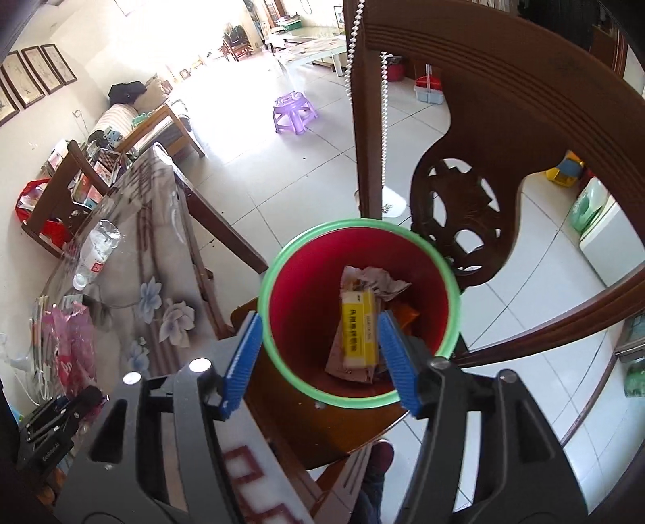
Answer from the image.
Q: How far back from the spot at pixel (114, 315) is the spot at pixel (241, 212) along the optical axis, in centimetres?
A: 106.7
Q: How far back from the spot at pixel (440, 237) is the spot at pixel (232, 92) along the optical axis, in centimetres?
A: 210.8
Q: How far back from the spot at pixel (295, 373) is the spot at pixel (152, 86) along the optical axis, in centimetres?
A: 175.9
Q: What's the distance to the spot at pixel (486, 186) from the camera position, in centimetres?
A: 21.3
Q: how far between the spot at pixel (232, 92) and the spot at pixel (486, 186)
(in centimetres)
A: 314.0
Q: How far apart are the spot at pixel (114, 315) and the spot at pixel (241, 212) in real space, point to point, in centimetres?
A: 112.3
